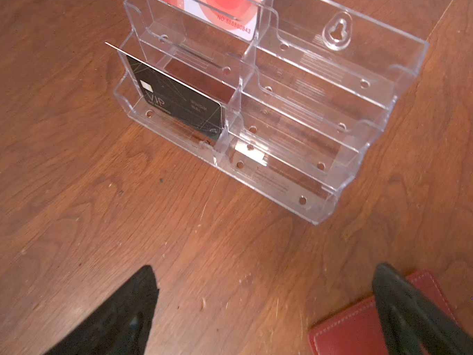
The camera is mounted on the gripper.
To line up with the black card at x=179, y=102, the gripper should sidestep left.
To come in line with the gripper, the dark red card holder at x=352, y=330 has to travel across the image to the left.
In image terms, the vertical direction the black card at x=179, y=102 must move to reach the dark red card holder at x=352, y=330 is down.
